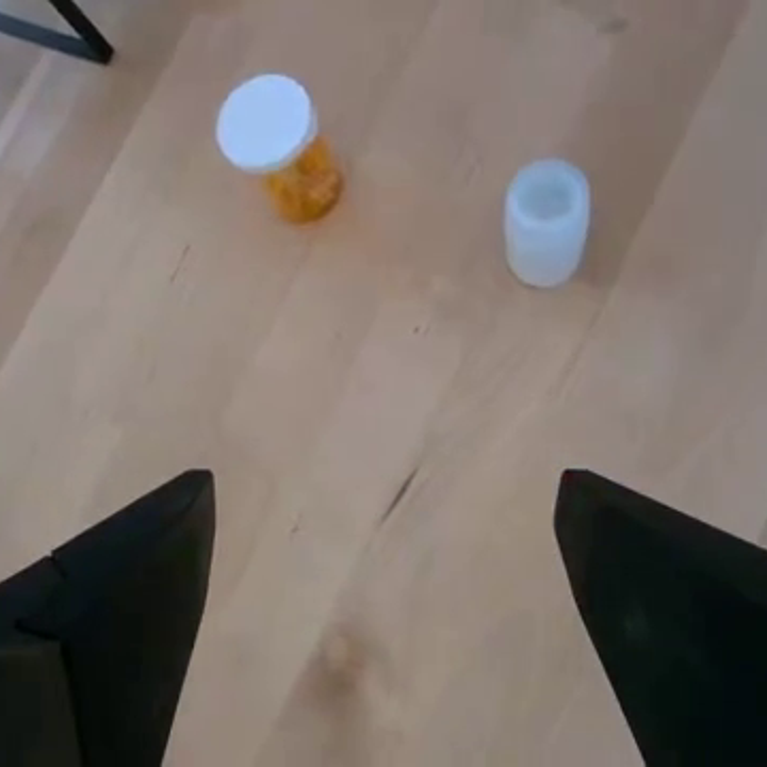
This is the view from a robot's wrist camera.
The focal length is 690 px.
<question>If a robot asked for the leftmost of the opaque white bottle at 546,222 and the white cap at 278,154 picked the opaque white bottle at 546,222, did it make a mistake?</question>
<answer>yes</answer>
<question>Where, left or right, would the opaque white bottle at 546,222 be in a left-right mirrored copy of the picture?</question>
<answer>left</answer>
